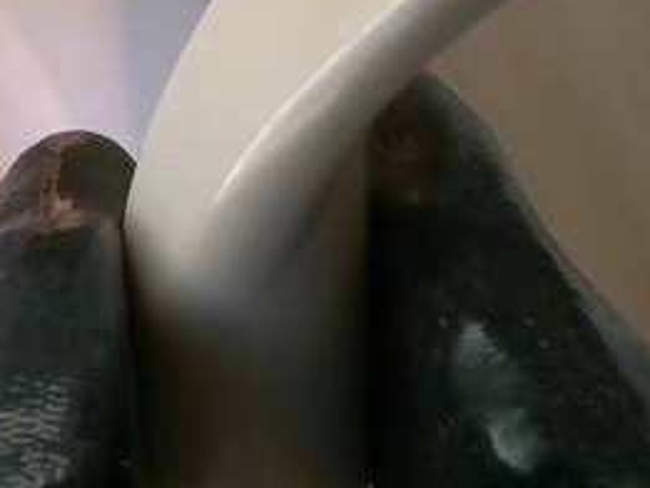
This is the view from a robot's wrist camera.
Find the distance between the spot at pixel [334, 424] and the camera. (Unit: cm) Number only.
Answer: 7.8
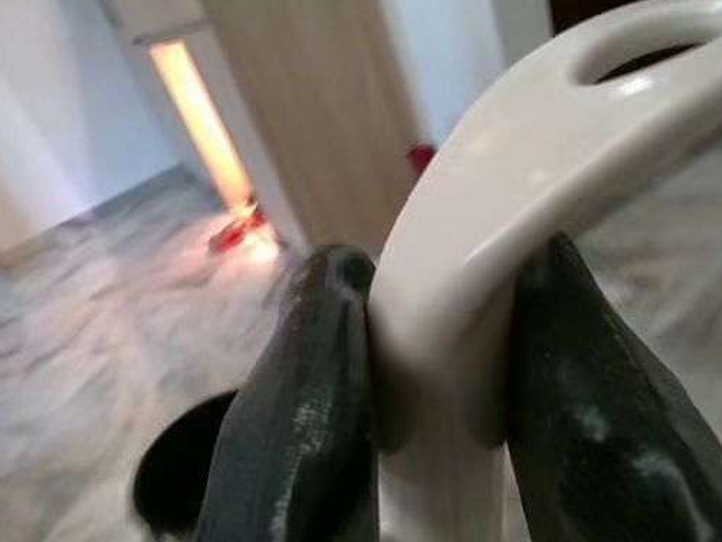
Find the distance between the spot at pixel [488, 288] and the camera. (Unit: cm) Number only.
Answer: 6.2
